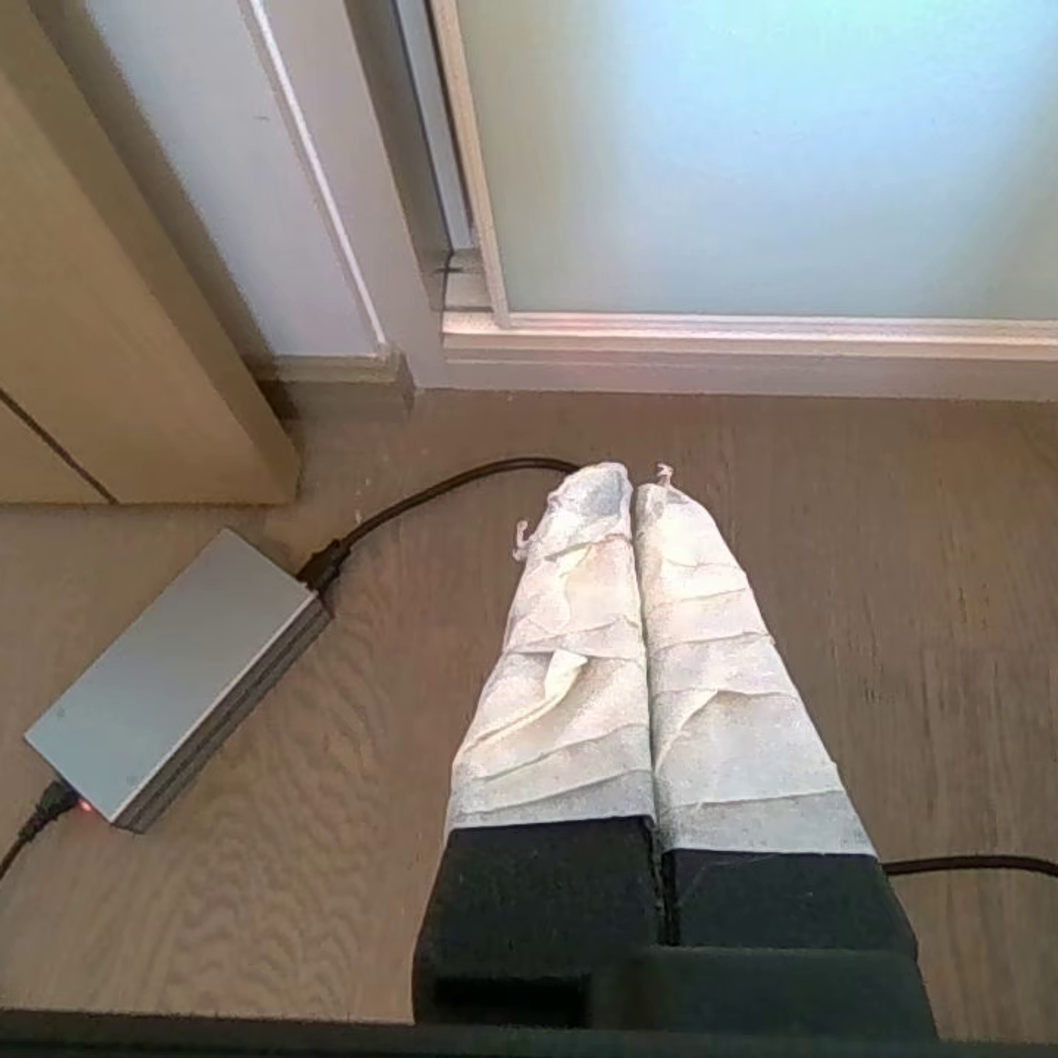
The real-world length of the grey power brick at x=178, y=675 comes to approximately 218 millimetres.
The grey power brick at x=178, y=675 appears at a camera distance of 718 millimetres.
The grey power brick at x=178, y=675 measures 114 millimetres across.
